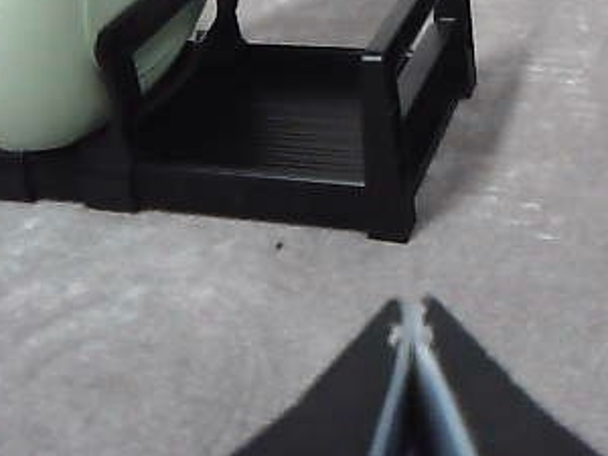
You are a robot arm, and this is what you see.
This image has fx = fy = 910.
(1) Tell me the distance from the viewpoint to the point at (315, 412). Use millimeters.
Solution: 96
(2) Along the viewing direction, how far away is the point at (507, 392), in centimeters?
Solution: 10.0
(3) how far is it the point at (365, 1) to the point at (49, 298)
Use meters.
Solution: 0.261
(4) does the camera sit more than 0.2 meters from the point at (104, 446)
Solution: Yes
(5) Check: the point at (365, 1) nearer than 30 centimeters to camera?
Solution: No
